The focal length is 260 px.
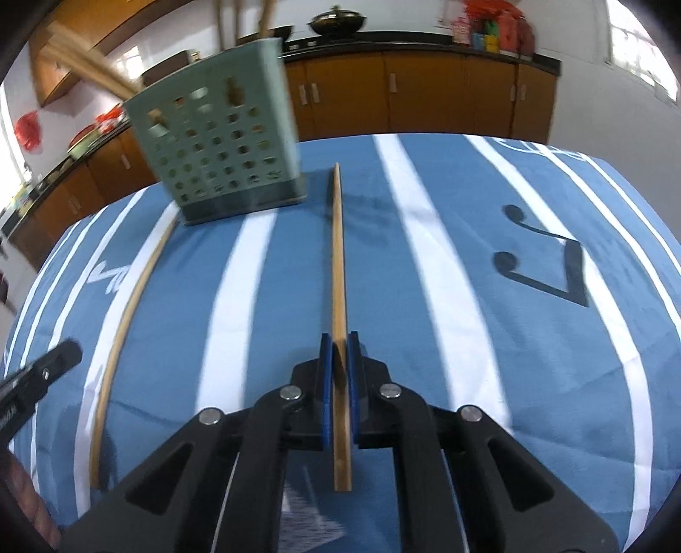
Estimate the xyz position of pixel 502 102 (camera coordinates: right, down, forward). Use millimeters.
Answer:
(927, -1001, 1023)

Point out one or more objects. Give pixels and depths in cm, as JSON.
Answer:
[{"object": "counter", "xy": [436, 89], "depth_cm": 101.5}, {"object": "green holder", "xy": [221, 149], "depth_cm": 17.4}]

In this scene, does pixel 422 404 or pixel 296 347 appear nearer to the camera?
pixel 422 404

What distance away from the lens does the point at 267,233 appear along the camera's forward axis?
0.656 feet

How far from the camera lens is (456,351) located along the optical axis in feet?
0.396

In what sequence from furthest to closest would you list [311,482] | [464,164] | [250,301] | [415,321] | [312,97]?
[312,97] → [464,164] → [250,301] → [415,321] → [311,482]

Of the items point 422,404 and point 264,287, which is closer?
point 422,404

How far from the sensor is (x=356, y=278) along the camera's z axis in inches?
6.29

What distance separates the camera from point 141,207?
0.946ft

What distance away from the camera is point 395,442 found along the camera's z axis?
0.064 metres

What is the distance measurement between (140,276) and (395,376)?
9.08 inches

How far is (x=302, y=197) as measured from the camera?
0.220m

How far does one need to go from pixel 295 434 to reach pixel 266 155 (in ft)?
0.628

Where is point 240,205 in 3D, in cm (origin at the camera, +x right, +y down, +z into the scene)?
(-8.9, -6.5, 21.8)

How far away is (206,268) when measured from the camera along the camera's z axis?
0.184m

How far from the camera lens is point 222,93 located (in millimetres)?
136

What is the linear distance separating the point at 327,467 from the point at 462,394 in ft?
0.231

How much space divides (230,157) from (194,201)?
0.061m
